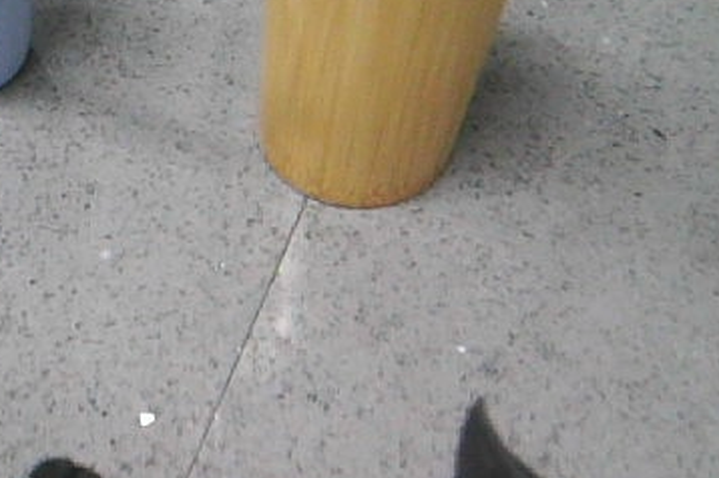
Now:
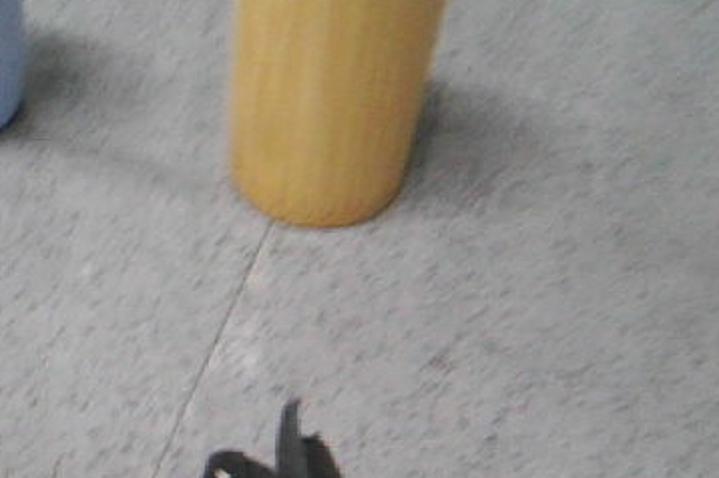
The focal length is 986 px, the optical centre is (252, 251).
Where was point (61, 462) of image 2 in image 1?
hidden
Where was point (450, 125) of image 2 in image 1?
[509, 82]
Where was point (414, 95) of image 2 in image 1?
[472, 77]
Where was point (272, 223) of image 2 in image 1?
[306, 202]
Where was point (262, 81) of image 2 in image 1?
[302, 55]
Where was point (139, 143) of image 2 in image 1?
[163, 100]
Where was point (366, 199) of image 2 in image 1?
[412, 179]
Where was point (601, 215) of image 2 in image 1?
[674, 193]
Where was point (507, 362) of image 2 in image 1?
[564, 369]
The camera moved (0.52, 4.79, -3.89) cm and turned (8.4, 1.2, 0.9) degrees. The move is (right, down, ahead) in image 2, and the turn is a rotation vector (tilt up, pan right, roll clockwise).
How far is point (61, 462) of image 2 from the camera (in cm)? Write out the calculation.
In image 1: hidden, so can't triangulate
Estimated depth ≈ 34.6 cm
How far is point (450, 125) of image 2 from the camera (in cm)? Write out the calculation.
In image 1: (509, 82)
Lens distortion: small
With the camera's turn undone = (509, 82) rotated by (-8.4, -1.2, -0.9) degrees = (482, 225)
Shift in y = 225 - 125 = 100 px
Pixels from centre = 225 - 251 = -26 px
Depth = (focal length × move down - pixels from centre × move ahead) / shift = (986 × 4.79 - (-26) × (-3.89)) / 100 = (4722.94 - 101.14) / 100 = 4621.8 / 100 = 46.2 cm
